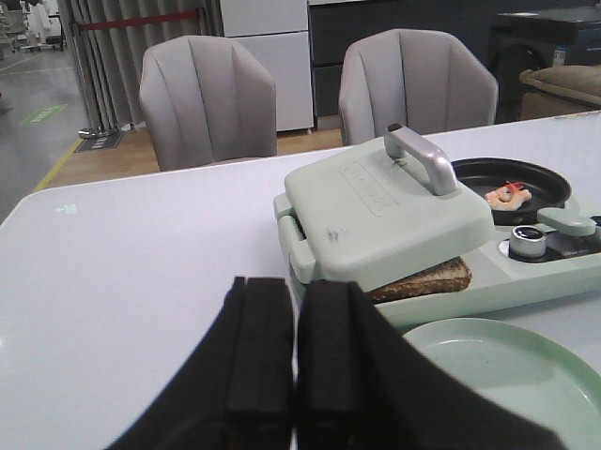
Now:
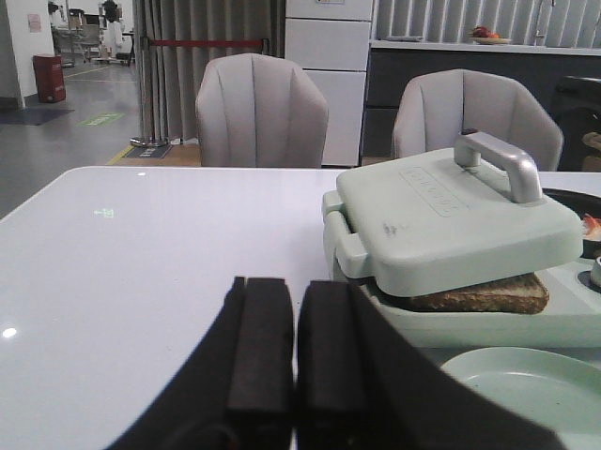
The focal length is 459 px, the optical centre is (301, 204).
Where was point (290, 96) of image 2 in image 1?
[234, 75]
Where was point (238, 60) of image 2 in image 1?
[176, 45]
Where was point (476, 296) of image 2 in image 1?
[411, 285]
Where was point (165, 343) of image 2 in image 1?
[150, 366]
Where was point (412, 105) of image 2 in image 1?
[354, 72]
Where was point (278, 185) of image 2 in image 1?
[233, 181]
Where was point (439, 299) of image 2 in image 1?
[380, 292]
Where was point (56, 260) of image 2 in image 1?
[33, 299]
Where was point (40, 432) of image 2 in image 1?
out of view
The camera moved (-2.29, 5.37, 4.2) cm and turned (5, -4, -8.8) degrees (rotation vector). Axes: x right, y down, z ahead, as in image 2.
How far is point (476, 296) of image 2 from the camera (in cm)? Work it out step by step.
Match in image 1: (411, 285)
Lens distortion: small
With the camera's turn undone = (411, 285) rotated by (-5, 4, 8.8) degrees = (431, 348)
Parallax in y = 348 - 296 = 52 px
Pixels from centre = 348 - 204 = 144 px
Depth = (focal length * move down - pixels from centre * move ahead) / parallax = (459 * 5.37 - 144 * 4.2) / 52 = (2464.83 - 604.8) / 52 = 1860.03 / 52 = 35.8 cm
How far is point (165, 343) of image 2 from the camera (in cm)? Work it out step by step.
Match in image 1: (150, 366)
Lens distortion: small
With the camera's turn undone = (150, 366) rotated by (-5, 4, 8.8) degrees = (154, 385)
Parallax in y = 385 - 343 = 42 px
Pixels from centre = 385 - 204 = 181 px
Depth = (focal length * move down - pixels from centre * move ahead) / parallax = (459 * 5.37 - 181 * 4.2) / 42 = (2464.83 - 760.2) / 42 = 1704.63 / 42 = 40.6 cm
